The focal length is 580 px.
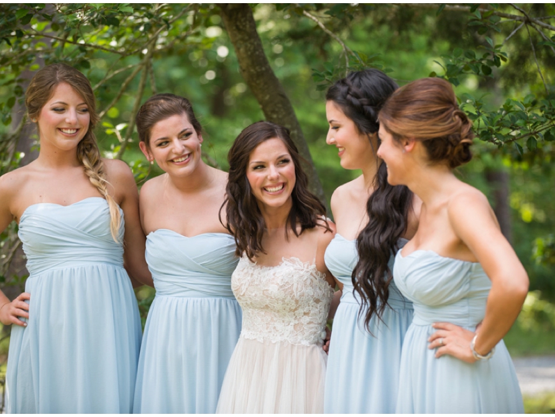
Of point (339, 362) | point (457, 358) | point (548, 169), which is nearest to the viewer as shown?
point (457, 358)

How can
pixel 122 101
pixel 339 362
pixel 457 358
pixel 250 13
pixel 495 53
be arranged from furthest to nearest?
pixel 122 101 → pixel 250 13 → pixel 495 53 → pixel 339 362 → pixel 457 358

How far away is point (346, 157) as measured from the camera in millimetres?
2960

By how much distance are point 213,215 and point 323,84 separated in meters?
1.23

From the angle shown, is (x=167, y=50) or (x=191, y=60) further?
(x=191, y=60)

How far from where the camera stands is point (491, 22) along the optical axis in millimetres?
3647

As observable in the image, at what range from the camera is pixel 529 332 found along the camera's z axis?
14774 millimetres

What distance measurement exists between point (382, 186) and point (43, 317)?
199 cm

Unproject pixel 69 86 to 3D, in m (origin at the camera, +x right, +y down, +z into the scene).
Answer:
(-1.17, -0.68, 3.26)

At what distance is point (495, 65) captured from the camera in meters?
3.71

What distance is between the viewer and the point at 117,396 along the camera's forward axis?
3248 mm

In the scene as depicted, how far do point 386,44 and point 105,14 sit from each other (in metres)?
4.44

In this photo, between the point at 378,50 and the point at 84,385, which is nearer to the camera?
the point at 84,385

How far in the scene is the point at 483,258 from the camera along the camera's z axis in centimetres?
216

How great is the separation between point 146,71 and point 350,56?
5.65 ft

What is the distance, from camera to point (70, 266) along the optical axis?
325 centimetres

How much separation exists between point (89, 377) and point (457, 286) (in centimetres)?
207

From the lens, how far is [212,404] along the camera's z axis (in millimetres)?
3265

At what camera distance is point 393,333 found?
286 centimetres

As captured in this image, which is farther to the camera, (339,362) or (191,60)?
(191,60)

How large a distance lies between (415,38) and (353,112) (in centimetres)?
847

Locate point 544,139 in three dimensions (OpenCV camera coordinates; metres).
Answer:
(1.55, -0.40, 3.39)

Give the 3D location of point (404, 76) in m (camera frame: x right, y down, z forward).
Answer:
(2.43, -2.53, 11.16)
